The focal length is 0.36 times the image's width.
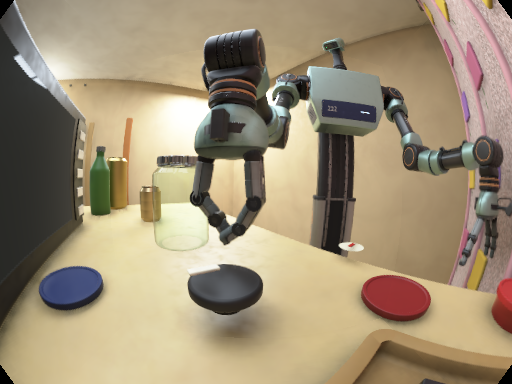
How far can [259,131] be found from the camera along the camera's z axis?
0.19 meters

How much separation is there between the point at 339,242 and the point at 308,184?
50.90 inches

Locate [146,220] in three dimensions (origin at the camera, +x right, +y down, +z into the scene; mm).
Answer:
(-335, 87, 496)

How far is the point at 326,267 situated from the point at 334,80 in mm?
671

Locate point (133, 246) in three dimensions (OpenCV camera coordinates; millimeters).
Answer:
(-248, 110, 309)

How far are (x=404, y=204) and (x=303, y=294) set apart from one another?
1525mm

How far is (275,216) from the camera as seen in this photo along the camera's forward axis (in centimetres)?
251.2

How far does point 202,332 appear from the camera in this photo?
0.438 ft

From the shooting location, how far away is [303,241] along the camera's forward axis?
2.11 m

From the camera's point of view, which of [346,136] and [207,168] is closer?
[207,168]

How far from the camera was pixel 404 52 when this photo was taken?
96.2 centimetres

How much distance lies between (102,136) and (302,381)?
317.2 cm

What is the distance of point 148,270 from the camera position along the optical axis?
232 millimetres

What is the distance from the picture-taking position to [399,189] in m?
1.23

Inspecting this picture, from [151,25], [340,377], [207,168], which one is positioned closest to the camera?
[340,377]

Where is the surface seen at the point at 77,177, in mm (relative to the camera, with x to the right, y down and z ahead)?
(-457, -37, 319)

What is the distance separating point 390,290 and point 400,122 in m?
0.67

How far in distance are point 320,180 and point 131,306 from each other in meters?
0.83

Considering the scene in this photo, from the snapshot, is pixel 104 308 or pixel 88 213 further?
pixel 88 213

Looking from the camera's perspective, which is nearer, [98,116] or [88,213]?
[88,213]

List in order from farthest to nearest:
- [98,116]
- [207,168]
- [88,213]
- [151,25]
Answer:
[98,116] > [151,25] > [88,213] > [207,168]

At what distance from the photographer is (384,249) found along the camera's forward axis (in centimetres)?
131.9

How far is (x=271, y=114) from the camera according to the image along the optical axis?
1.177 ft
